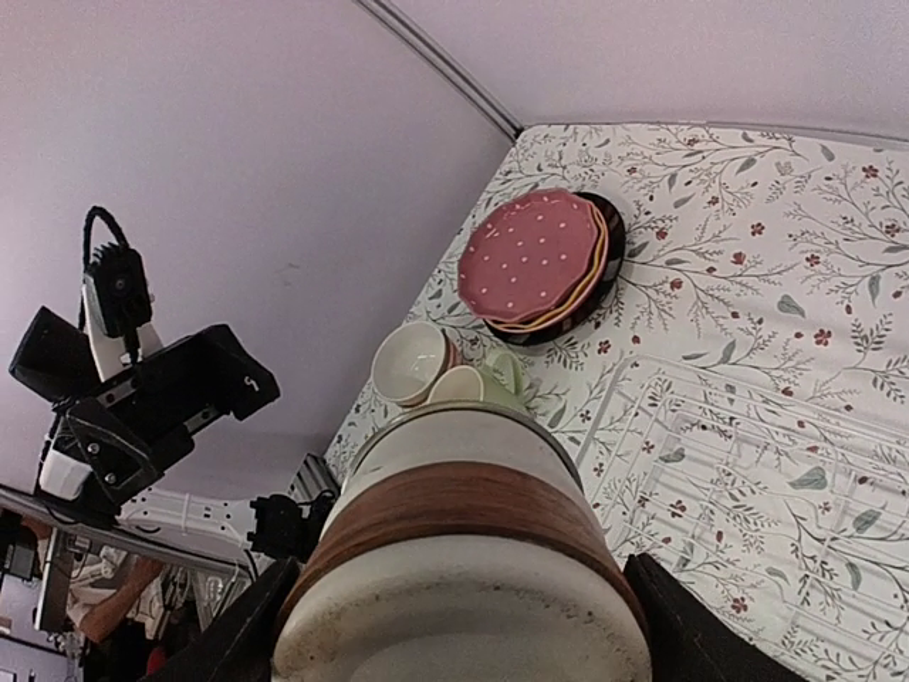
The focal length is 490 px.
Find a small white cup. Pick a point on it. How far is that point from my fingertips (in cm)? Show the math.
Where the fingertips would meet: at (462, 585), depth ≈ 9.3 cm
Small white cup: at (415, 355), depth ≈ 66.4 cm
Forward = object depth − fingertip depth = 66.4 − 9.3 = 57.1 cm
Right of the fingertips ≈ -5.8 cm
Down from the fingertips ≈ -2.8 cm
Total distance = √(forward² + right² + down²) = √(57.1² + (-5.8)² + (-2.8)²) = 57.5 cm
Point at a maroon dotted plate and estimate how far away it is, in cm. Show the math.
Location: (526, 256)
Edge pixels: (475, 314), (578, 197)
Apparent size = √((578 − 475)² + (314 − 197)²) = 156 px
True size ≈ 19.3 cm
Distance = focal length × true size ÷ apparent size = 490 × 19.3 ÷ 156 = 60.6 cm
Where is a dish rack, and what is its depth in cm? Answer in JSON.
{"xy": [764, 496], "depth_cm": 32.6}
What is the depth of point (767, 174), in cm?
43.7
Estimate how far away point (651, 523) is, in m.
0.389
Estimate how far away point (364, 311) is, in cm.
83.7
